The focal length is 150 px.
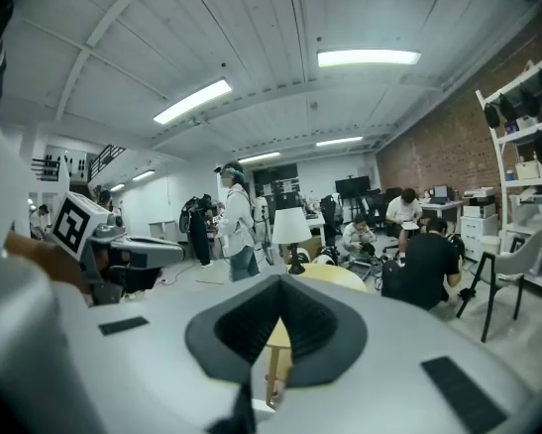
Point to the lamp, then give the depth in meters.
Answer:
[292, 228], 0.750 meters

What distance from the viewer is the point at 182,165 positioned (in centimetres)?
410.9

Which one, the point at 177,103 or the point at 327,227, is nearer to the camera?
the point at 177,103

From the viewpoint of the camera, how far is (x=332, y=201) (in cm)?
276.0

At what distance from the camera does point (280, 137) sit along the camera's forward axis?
3769 millimetres

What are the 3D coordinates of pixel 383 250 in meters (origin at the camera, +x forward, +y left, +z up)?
(2.312, -2.042, -0.655)

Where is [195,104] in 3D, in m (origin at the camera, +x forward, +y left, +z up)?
(1.518, 1.007, 1.429)

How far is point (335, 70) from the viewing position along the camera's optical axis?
4.829 feet

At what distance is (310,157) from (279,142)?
144.0cm

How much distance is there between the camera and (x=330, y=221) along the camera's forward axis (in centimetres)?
273.7

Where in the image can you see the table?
[332,272]

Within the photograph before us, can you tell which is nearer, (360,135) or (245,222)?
(245,222)

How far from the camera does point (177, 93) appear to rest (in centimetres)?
162.5

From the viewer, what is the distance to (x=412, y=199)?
5.515ft

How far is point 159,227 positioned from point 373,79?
20.528ft

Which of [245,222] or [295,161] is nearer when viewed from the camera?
[245,222]

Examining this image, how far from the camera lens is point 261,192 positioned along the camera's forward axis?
18.275 feet

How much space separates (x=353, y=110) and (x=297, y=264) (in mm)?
3517

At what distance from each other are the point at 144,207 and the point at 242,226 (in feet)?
18.39
